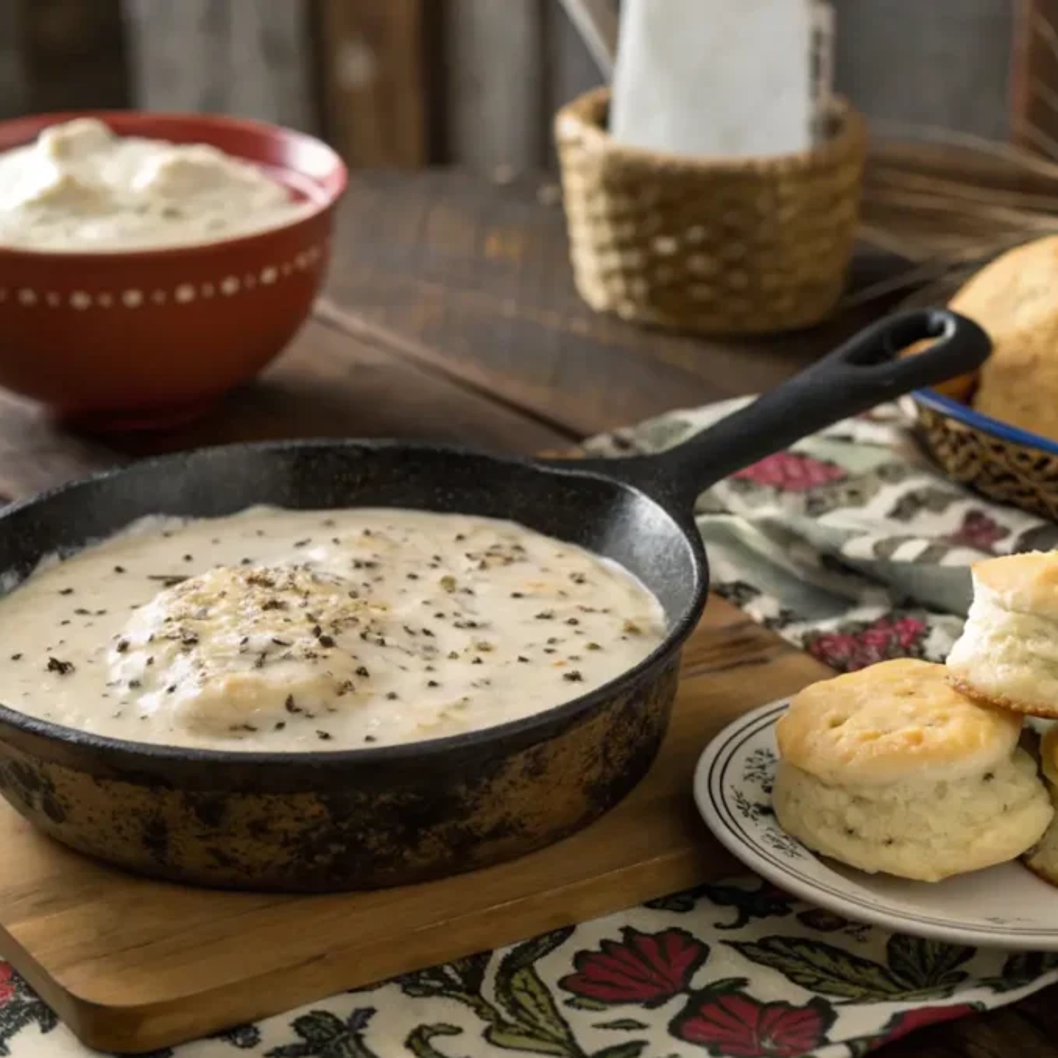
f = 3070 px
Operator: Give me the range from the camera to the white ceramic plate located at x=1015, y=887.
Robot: 857 mm
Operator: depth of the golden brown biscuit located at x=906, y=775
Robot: 832 mm
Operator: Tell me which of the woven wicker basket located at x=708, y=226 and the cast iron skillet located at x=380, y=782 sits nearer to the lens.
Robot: The cast iron skillet
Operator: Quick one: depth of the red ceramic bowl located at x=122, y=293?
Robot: 1186 mm
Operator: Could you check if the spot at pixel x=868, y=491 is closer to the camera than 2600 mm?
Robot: Yep
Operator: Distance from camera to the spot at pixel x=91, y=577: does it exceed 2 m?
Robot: Nope
